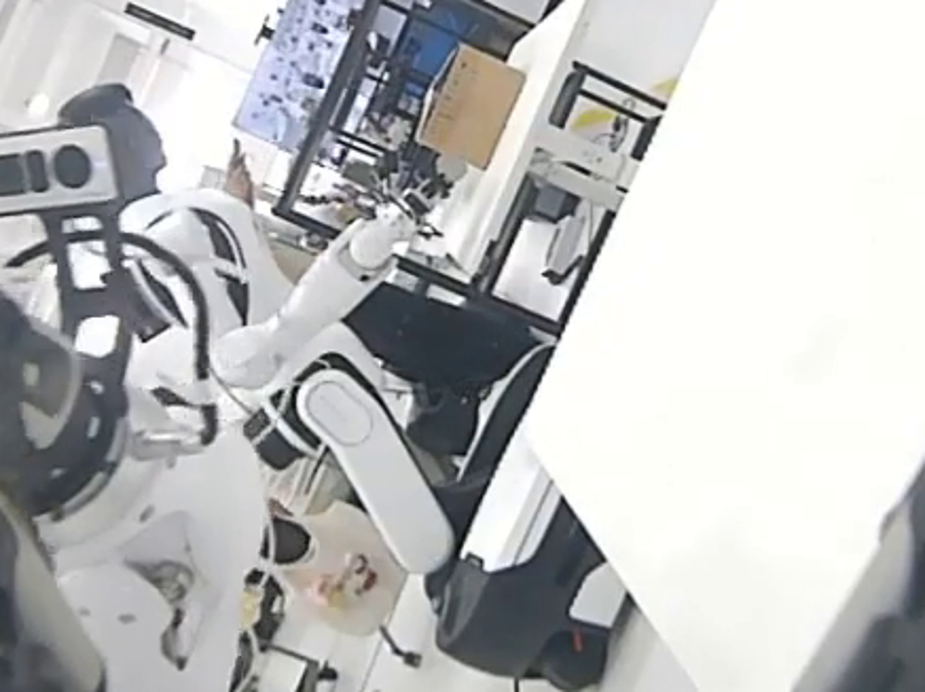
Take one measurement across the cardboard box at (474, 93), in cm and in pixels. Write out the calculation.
Real size ~ 22.4 cm
Endpoints: (448, 157), (491, 55)
Size in the image = sqrt((491 - 448)**2 + (157 - 55)**2) = 111 px
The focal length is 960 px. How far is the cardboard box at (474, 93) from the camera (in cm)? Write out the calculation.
Depth = focal length * real size / size in the image = 960 * 22.4 / 111 = 193.7 cm
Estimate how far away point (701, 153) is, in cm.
66.3
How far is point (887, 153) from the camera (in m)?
0.429
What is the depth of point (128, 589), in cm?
41.9
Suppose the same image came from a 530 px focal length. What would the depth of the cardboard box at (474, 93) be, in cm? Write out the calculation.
Depth = focal length * real size / size in the image = 530 * 22.4 / 111 = 107.0 cm
